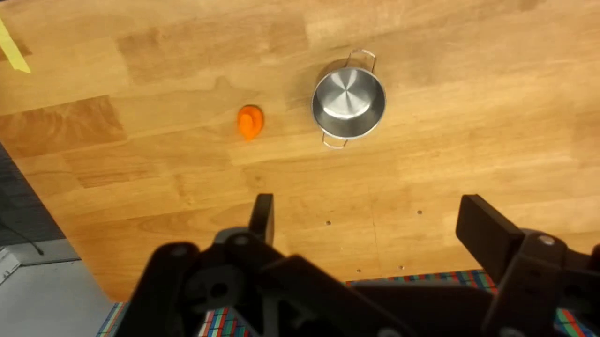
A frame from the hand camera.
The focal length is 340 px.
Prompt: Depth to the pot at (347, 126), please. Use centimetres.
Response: 49 cm

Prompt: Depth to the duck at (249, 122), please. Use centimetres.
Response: 49 cm

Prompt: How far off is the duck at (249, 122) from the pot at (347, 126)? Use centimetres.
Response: 14 cm

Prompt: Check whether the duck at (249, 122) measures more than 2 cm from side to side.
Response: Yes

